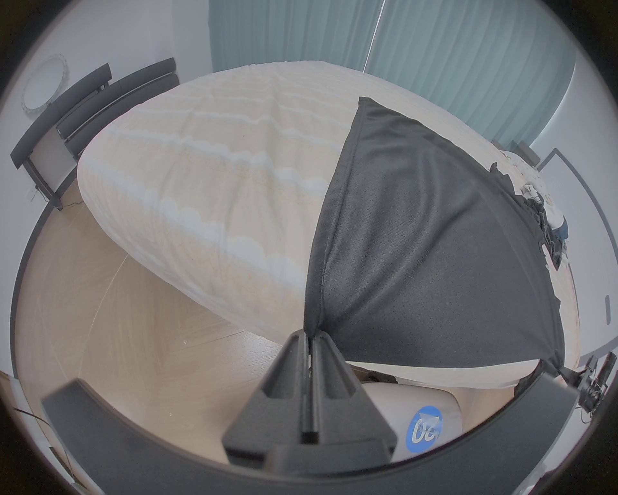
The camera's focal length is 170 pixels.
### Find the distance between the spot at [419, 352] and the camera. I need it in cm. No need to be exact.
10 cm, roughly.

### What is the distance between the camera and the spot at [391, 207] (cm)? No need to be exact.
Maybe 13 cm.

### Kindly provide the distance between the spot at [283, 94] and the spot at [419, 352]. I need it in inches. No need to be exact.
Just about 17 in.

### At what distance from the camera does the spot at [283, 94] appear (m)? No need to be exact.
It's 0.25 m away.

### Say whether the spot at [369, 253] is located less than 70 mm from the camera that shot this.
No

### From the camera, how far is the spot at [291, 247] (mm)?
Close to 110 mm.

